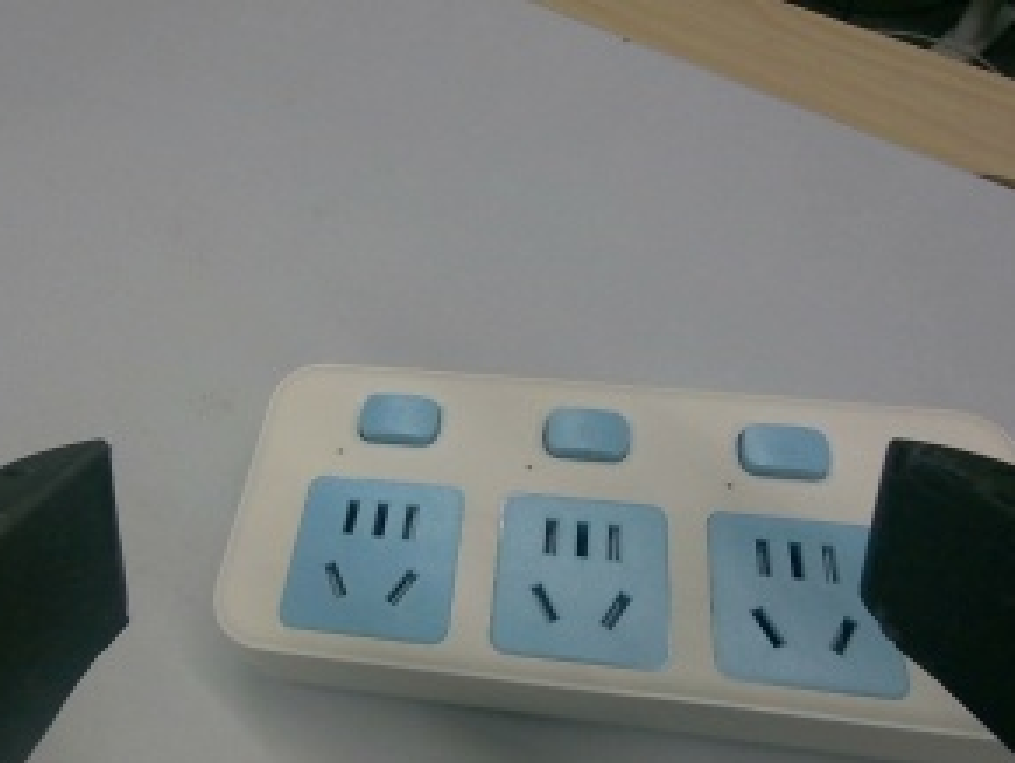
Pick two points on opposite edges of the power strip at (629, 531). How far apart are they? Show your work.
True size: about 7.3 cm
Edges: (606, 720), (647, 390)
Size in pixels = sqrt((647 - 606)^2 + (720 - 390)^2) = 333 px
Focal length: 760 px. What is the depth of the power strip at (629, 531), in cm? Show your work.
Depth = focal length * true size / size in pixels = 760 * 7.3 / 333 = 16.7 cm
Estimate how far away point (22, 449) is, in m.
0.215
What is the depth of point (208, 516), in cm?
19.9
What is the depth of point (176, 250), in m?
0.256
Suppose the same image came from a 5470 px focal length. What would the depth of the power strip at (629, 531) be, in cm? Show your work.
Depth = focal length * true size / size in pixels = 5470 * 7.3 / 333 = 119.9 cm
